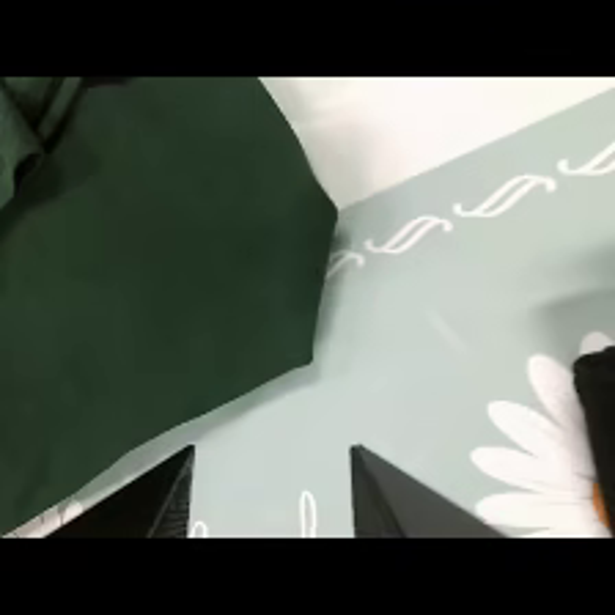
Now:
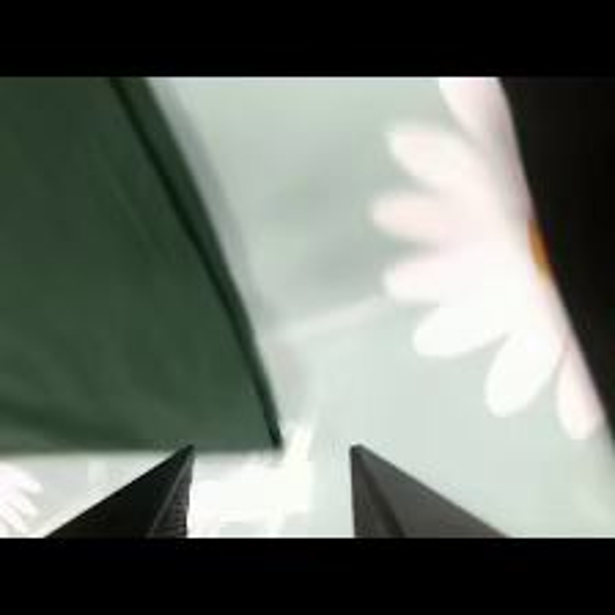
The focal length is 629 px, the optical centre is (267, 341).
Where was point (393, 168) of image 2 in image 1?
[496, 430]
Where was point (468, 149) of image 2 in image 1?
[554, 427]
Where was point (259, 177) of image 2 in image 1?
[389, 416]
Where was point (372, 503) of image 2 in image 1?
on the gripper
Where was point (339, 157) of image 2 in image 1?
[454, 415]
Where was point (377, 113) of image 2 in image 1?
[487, 391]
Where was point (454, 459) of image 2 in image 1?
out of view
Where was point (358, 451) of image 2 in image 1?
on the gripper
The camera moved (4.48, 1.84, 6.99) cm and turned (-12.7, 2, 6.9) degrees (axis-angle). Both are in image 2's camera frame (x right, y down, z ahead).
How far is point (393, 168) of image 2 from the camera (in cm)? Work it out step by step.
Match in image 1: (496, 430)
Lens distortion: small
With the camera's turn undone = (496, 430) rotated by (12.7, -2, -6.9) degrees = (472, 264)
Parallax in y = 264 - 168 = 96 px
Pixels from centre = 264 - 341 = -77 px
Depth = (focal length * move down - pixels from centre * move ahead) / parallax = (629 * 1.84 - (-77) * 6.99) / 96 = (1157.36 - (-538.23)) / 96 = 1695.59 / 96 = 17.7 cm
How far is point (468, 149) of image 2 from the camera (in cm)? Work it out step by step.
Match in image 1: (554, 427)
Lens distortion: small
With the camera's turn undone = (554, 427) rotated by (12.7, -2, -6.9) degrees = (528, 254)
Parallax in y = 254 - 149 = 105 px
Pixels from centre = 254 - 341 = -87 px
Depth = (focal length * move down - pixels from centre * move ahead) / parallax = (629 * 1.84 - (-87) * 6.99) / 105 = (1157.36 - (-608.13)) / 105 = 1765.49 / 105 = 16.8 cm
